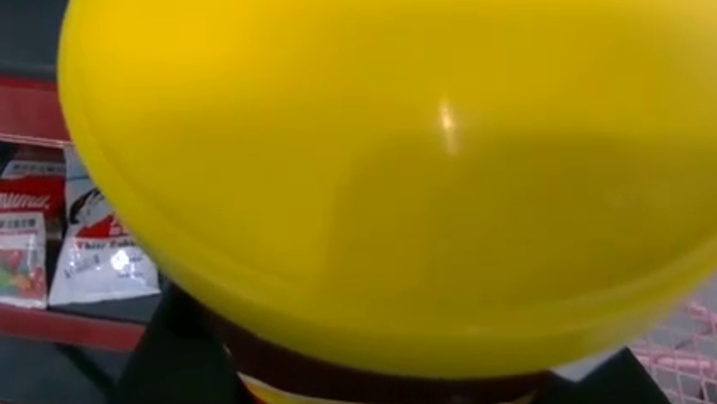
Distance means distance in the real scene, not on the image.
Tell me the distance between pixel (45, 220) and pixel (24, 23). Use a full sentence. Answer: The vector from pixel (45, 220) to pixel (24, 23) has a length of 0.409 meters.
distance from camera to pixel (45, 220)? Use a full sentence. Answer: Pixel (45, 220) lies at roughly 0.673 meters from the camera.
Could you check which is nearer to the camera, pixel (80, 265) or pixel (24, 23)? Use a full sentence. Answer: Depth-wise, of pixel (80, 265) and pixel (24, 23), the nearer is pixel (24, 23).
